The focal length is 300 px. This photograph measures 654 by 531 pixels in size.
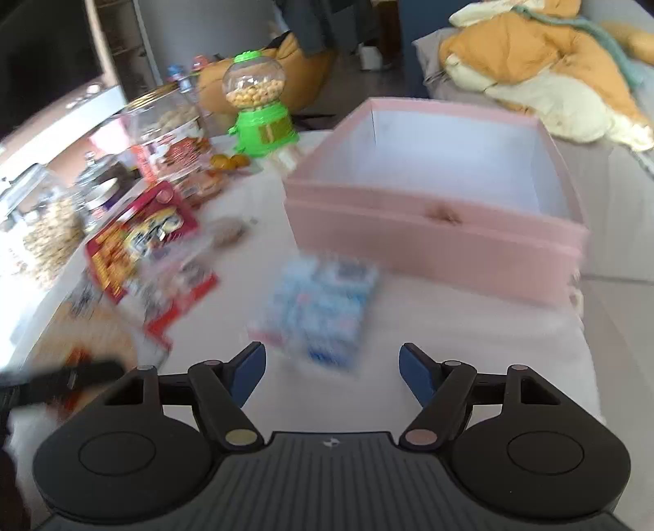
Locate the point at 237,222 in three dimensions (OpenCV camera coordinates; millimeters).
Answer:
(-92, -53, 285)

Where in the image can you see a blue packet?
(323,306)

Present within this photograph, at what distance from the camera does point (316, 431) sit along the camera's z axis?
0.15m

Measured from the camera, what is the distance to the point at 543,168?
8.78 inches

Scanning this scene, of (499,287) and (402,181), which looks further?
(402,181)

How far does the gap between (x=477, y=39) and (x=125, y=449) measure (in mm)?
1059

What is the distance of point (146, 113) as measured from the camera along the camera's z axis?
0.32m

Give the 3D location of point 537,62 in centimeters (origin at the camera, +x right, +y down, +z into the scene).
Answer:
(55.7, -57.8, 52.3)

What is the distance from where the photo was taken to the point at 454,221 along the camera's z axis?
0.552 ft

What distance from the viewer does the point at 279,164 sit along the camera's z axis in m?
0.36

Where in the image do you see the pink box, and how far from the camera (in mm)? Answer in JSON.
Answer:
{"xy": [433, 229], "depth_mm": 175}

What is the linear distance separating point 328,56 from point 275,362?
5.103 ft

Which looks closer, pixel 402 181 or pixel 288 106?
pixel 402 181

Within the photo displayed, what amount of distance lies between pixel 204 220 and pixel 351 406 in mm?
245

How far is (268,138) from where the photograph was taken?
1.238 feet

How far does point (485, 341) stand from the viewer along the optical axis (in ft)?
0.54

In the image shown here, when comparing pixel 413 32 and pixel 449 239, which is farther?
pixel 413 32

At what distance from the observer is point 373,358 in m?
0.17

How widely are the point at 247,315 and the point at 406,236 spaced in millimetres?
120
